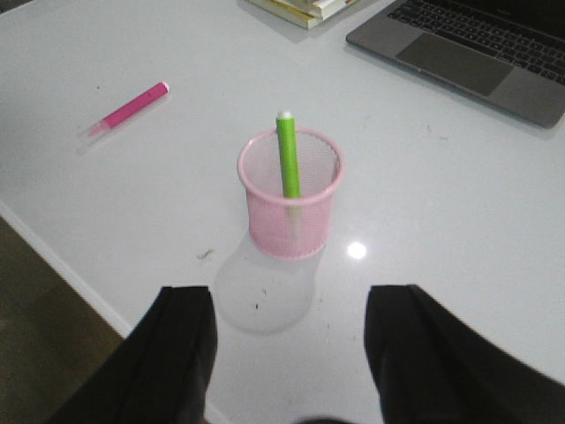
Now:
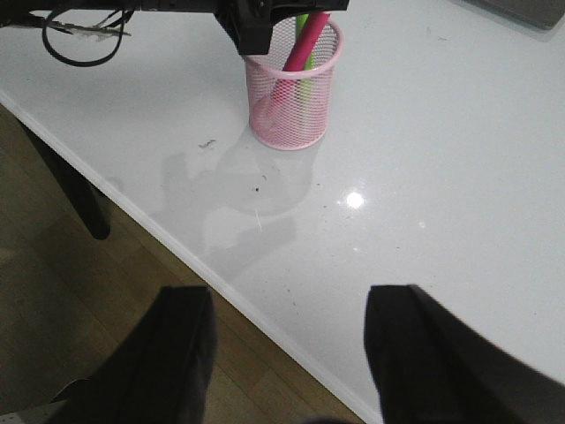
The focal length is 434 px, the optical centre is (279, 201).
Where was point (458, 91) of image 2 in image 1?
[462, 195]
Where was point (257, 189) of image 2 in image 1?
[256, 305]
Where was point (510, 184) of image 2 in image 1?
[521, 301]
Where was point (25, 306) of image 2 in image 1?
[16, 380]
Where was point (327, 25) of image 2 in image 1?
[326, 146]
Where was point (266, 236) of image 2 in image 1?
[265, 362]
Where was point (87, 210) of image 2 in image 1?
hidden
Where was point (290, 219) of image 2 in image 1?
[291, 342]
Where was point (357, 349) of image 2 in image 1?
out of view
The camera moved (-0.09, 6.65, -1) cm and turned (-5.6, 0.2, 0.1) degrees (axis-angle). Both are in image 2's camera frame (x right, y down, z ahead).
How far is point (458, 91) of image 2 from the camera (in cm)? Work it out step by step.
Same point in image 1: (462, 195)
Lens distortion: small
With the camera's turn undone = (462, 195) rotated by (5.6, -0.2, -0.1) degrees = (461, 152)
Disparity in y = 152 - 91 = 61 px
Pixels from centre = 152 - 201 = -49 px
Depth = (focal length * move down - pixels from centre * move ahead) / disparity = (434 * 6.65 - (-49) * (-1)) / 61 = (2886.1 - 49) / 61 = 2837.1 / 61 = 46.5 cm
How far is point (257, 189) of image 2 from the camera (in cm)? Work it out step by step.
Same point in image 1: (256, 305)
Lens distortion: small
With the camera's turn undone = (256, 305) rotated by (5.6, -0.2, -0.1) degrees = (255, 261)
Disparity in y = 261 - 189 = 72 px
Pixels from centre = 261 - 201 = 60 px
Depth = (focal length * move down - pixels from centre * move ahead) / disparity = (434 * 6.65 - 60 * (-1)) / 72 = (2886.1 - (-60)) / 72 = 2946.1 / 72 = 40.9 cm
